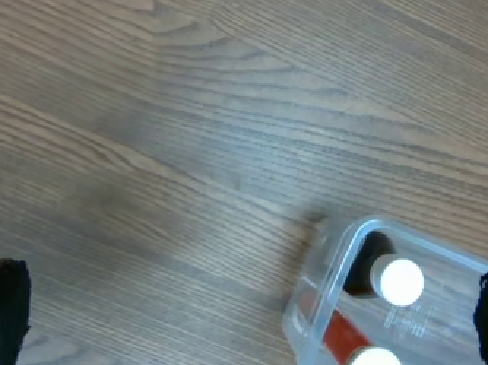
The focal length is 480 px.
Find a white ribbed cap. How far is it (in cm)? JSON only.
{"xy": [398, 279], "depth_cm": 30.6}
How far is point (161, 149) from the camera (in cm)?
39.8
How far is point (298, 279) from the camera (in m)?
0.411
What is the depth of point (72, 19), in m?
0.393
